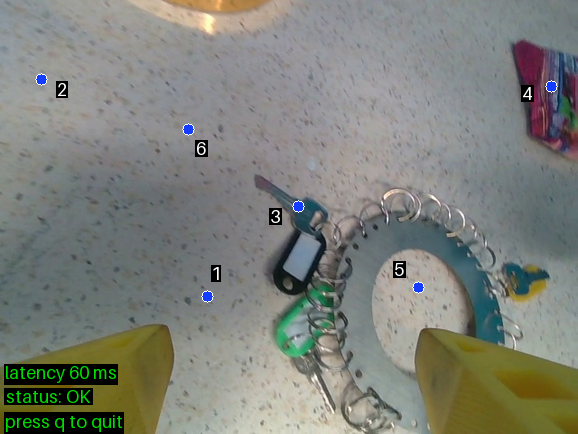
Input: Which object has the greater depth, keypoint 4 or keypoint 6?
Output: Keypoint 4.
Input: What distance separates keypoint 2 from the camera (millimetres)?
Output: 187 mm.
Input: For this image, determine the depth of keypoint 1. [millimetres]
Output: 189 mm.
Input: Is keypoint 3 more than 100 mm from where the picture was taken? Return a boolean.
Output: True
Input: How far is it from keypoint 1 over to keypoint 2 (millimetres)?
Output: 147 mm.
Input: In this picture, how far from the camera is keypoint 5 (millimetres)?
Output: 244 mm.
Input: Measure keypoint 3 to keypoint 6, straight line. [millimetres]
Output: 82 mm.
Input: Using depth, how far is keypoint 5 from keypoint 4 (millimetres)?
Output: 265 mm.
